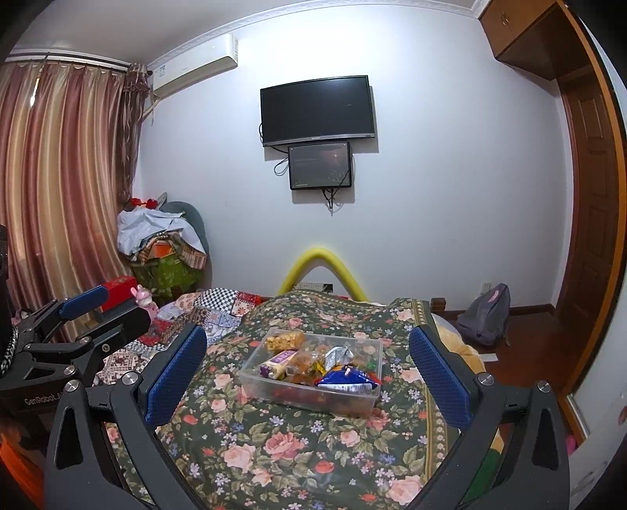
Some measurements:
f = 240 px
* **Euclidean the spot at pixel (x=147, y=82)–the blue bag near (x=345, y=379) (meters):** 2.71
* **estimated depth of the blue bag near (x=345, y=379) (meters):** 0.36
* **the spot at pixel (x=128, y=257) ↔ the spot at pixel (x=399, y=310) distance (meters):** 1.79
